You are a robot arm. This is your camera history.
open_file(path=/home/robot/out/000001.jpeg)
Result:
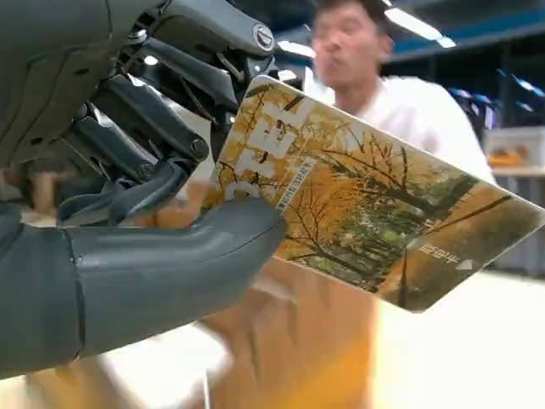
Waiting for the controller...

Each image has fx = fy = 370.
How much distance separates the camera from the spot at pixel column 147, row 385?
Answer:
Looking through the camera, the spot at pixel column 147, row 385 is about 15.4 cm away.
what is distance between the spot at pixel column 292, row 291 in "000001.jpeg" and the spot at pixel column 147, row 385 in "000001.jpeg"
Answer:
The real-world distance between the spot at pixel column 292, row 291 in "000001.jpeg" and the spot at pixel column 147, row 385 in "000001.jpeg" is approximately 8.3 cm.
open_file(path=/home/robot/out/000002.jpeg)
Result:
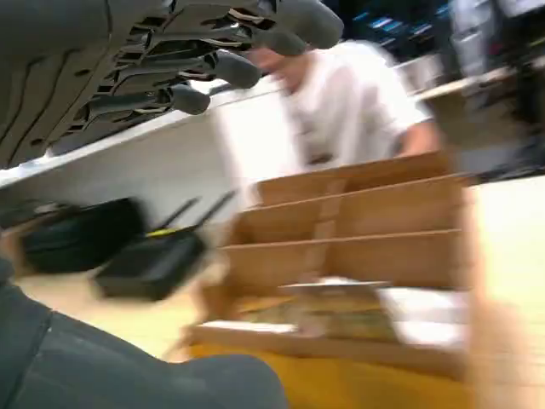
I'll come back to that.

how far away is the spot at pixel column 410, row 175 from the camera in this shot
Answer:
The depth at the spot at pixel column 410, row 175 is 30.9 cm.
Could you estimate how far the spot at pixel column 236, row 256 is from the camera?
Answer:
The estimated depth of the spot at pixel column 236, row 256 from the camera is 33.4 cm.
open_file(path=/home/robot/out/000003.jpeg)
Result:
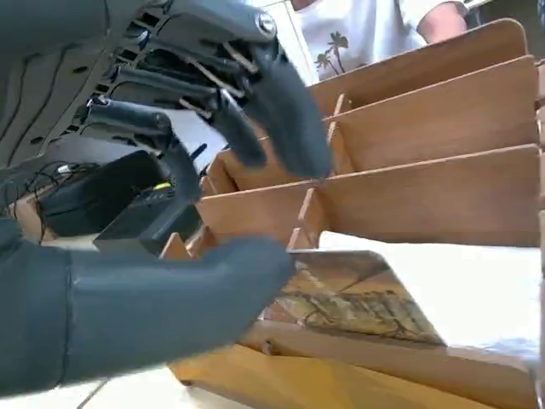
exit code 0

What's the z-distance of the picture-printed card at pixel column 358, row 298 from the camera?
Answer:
The picture-printed card at pixel column 358, row 298 appears at a camera distance of 11.0 cm.
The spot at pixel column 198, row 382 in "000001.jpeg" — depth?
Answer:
The distance from the camera to the spot at pixel column 198, row 382 in "000001.jpeg" is 15.8 cm.
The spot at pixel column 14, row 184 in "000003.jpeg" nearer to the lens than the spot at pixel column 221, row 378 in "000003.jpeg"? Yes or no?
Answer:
no
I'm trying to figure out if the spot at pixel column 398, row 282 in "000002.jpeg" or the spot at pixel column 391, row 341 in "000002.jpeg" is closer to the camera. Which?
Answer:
Out of the spot at pixel column 398, row 282 in "000002.jpeg" and the spot at pixel column 391, row 341 in "000002.jpeg", closest to the camera is the spot at pixel column 391, row 341 in "000002.jpeg".
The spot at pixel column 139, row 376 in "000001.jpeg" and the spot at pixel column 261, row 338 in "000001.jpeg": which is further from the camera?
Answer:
Given the spot at pixel column 139, row 376 in "000001.jpeg" and the spot at pixel column 261, row 338 in "000001.jpeg", the farther one from the lens is the spot at pixel column 261, row 338 in "000001.jpeg".
